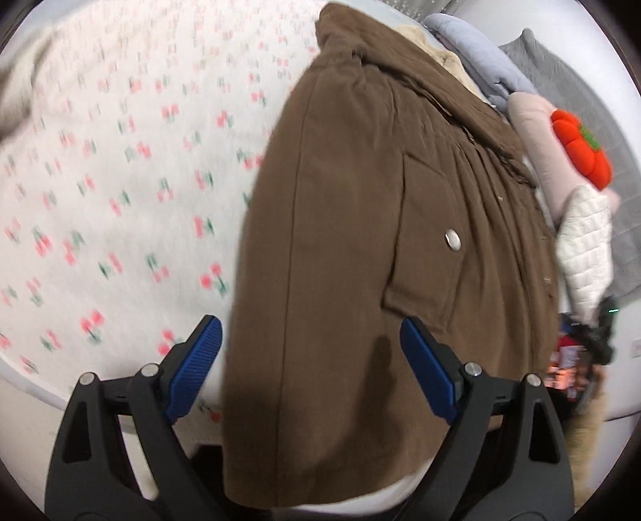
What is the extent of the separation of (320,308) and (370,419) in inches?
2.53

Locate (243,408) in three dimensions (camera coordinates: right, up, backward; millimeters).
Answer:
(-31, -68, -93)

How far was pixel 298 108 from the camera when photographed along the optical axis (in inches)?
6.13

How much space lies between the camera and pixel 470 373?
0.07 m

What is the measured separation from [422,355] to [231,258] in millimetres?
106

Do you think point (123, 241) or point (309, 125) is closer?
point (123, 241)

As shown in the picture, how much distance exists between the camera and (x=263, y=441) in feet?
0.29

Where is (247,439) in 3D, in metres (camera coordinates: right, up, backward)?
(-0.030, -0.083, -0.087)

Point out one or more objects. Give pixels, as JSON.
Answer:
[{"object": "pink pillow", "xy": [537, 136]}, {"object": "cherry-print sheet", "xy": [120, 180]}, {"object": "folded grey blanket", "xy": [481, 68]}, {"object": "long brown coat", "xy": [353, 225]}, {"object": "orange pumpkin cushion", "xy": [581, 148]}]

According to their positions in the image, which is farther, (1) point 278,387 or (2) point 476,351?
(2) point 476,351

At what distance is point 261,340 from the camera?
10.4 centimetres

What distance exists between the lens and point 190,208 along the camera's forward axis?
0.422 ft

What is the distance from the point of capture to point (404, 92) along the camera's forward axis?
224mm

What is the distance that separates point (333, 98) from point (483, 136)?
287 mm

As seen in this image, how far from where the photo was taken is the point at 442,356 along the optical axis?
7.8cm

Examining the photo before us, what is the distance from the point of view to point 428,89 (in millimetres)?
243

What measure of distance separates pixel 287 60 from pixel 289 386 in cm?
30.3
